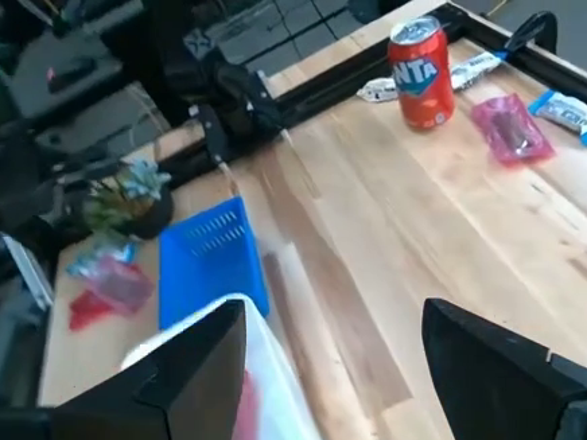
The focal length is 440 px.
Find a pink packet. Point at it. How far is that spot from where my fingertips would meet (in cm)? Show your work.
Where the fingertips would meet: pixel (341, 316), depth ≈ 10.9 cm
Pink packet: pixel (520, 145), depth ≈ 48.3 cm
Ahead = object depth − fingertip depth = 48.3 − 10.9 = 37.4 cm
Right of the fingertips ≈ 23.5 cm
Down from the fingertips ≈ -12.6 cm
Distance = √(ahead² + right² + down²) = √(37.4² + 23.5² + (-12.6)²) = 45.9 cm
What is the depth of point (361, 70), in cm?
68.9
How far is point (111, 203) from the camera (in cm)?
56.7
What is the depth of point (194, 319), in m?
0.408
